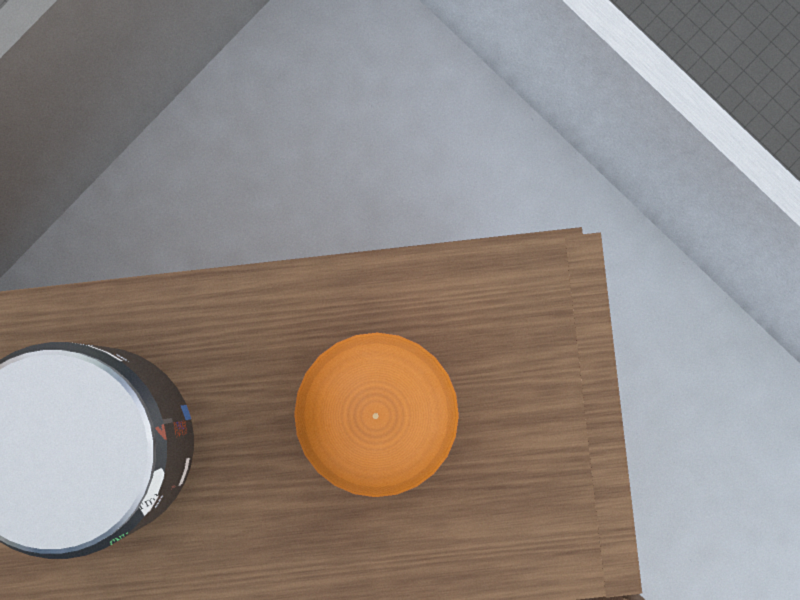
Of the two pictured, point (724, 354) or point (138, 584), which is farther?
point (724, 354)

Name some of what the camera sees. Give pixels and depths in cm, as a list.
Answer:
- jar [86,447]: 87.3 cm

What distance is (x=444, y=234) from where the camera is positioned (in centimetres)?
178.9

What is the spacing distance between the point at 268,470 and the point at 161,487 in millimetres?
124

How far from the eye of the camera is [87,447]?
87.3cm

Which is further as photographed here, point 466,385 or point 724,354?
point 724,354

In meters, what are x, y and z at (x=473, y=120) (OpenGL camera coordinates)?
(0.061, 0.149, -1.793)

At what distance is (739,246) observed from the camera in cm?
155.8

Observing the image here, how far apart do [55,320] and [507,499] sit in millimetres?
230

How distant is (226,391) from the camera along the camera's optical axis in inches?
40.09

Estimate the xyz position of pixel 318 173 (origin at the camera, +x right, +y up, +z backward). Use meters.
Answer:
(-0.068, 0.105, -1.791)

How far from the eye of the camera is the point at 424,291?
1.020 m

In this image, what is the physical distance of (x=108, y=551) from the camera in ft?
3.331

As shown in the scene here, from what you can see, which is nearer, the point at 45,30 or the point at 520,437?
the point at 520,437

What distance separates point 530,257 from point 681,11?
69.33 inches

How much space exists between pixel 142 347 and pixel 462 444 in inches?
6.22

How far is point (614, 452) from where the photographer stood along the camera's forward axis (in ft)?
3.336

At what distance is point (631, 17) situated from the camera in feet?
8.932
